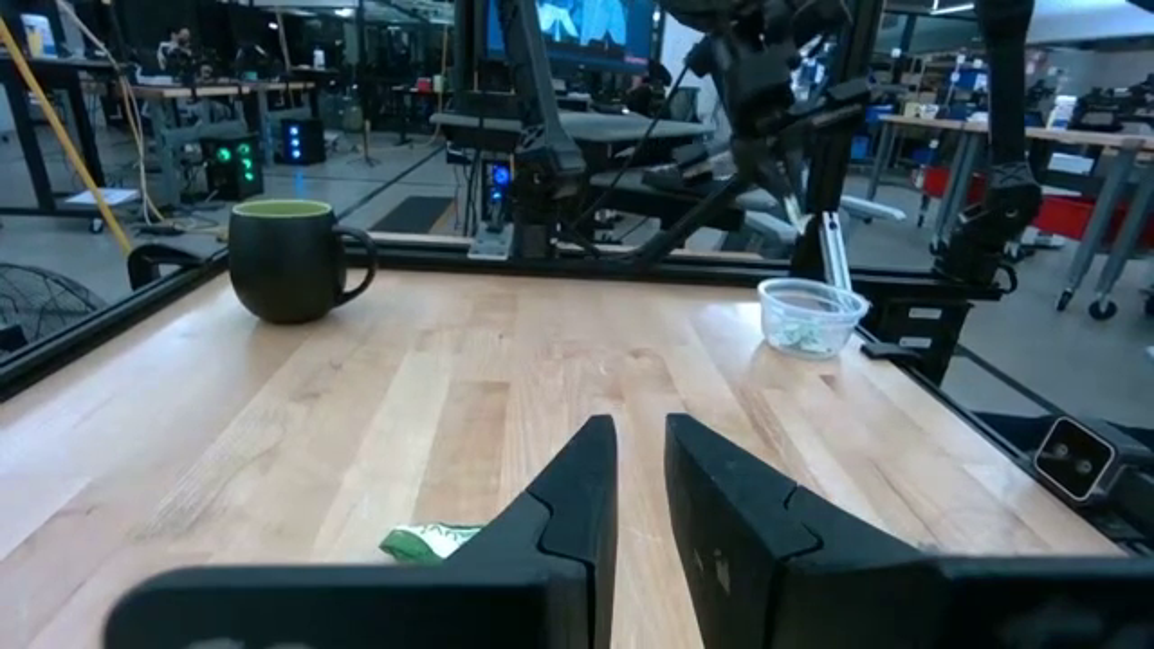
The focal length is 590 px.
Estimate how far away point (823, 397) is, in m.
0.501
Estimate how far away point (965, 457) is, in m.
0.431
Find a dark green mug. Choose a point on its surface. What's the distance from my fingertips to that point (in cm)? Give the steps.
Where the fingertips would meet: at (635, 432), depth ≈ 11.0 cm
Dark green mug: at (285, 235), depth ≈ 51.5 cm
Ahead = object depth − fingertip depth = 51.5 − 11.0 = 40.5 cm
Right of the fingertips ≈ -27.3 cm
Down from the fingertips ≈ -10.3 cm
Straight-line distance = √(ahead² + right² + down²) = √(40.5² + (-27.3)² + (-10.3)²) = 49.9 cm
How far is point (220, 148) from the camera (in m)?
3.689
